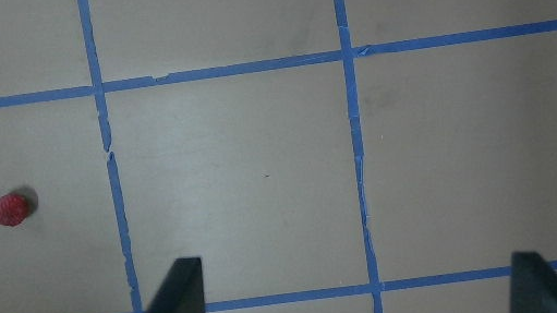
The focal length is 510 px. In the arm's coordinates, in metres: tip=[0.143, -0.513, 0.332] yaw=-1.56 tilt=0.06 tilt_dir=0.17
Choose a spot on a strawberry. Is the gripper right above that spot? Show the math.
Strawberry: pixel (10, 208)
Where the gripper would land: (335, 127)
Offset right in the picture ≈ -0.312 m
Offset up in the picture ≈ -0.069 m
Picture right, in the arm's axes = (cos(yaw), sin(yaw)) = (cos(-1.56), sin(-1.56)) = (0.011, -1.000)
Picture up, in the arm's axes = (-sin(yaw), cos(yaw)) = (1.000, 0.011)
Move = offset right · picture right + offset up · picture up = -0.312 · (0.011, -1.000) + (-0.069) · (1.000, 0.011) = (-0.072, 0.311) m
New position = tip + move = (0.143, -0.513) + (-0.072, 0.311) = (0.071, -0.202) m
Length of the move = √((-0.072)² + 0.311²) = 0.319 m
Lined up (within 0.02 m)? 0.319 ≥ 0.02, so no
